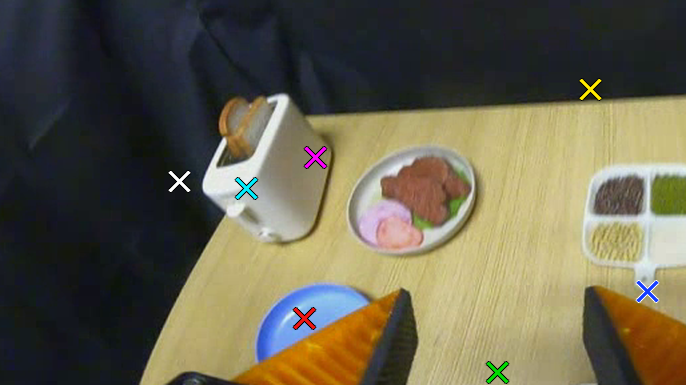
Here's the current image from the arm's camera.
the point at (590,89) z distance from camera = 62.8 cm
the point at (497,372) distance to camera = 40.2 cm
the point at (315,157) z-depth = 73.2 cm
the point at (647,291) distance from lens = 35.7 cm
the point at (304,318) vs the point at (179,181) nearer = The point at (304,318)
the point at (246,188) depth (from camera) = 59.7 cm
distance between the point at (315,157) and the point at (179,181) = 61.5 cm
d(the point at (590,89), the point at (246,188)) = 57.9 cm
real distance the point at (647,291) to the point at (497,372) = 18.3 cm
